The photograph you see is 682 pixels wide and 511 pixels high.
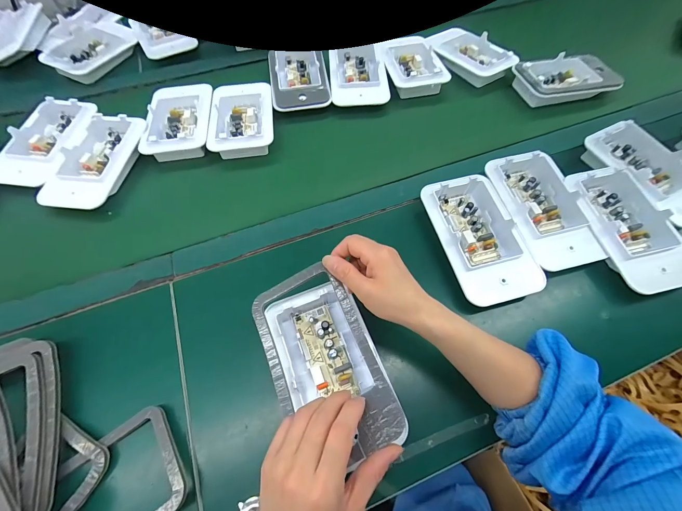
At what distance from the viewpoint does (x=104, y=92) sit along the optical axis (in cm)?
57.7

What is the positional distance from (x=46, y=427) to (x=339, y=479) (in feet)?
0.99

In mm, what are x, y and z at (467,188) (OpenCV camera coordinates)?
(182, -97, 420)

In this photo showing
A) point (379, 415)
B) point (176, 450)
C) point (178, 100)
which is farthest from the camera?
point (178, 100)

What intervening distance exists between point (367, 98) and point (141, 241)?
0.45 meters

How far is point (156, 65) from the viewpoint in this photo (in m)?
0.62

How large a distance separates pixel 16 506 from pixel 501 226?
565mm

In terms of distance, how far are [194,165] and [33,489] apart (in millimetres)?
416

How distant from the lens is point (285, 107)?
511mm

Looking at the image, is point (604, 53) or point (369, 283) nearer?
point (369, 283)

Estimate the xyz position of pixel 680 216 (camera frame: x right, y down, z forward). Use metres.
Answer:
(0.458, -0.053, 0.394)

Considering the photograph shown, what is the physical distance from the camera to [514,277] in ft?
1.15

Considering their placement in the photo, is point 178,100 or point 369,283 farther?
point 178,100

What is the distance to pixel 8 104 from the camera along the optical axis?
1.855ft

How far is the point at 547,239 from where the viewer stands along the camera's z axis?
37.6 cm

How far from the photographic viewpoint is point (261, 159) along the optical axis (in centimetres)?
48.9

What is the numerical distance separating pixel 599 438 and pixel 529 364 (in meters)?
0.07

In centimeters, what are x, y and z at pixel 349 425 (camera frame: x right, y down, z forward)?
(0.6, 12.3, 21.2)

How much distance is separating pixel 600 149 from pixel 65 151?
0.81 meters

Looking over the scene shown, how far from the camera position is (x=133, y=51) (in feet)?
2.03

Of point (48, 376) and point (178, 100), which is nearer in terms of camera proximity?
point (48, 376)

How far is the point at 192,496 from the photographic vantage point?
0.902ft

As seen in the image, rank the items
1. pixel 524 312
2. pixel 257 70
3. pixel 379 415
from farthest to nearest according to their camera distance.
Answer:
1. pixel 257 70
2. pixel 524 312
3. pixel 379 415
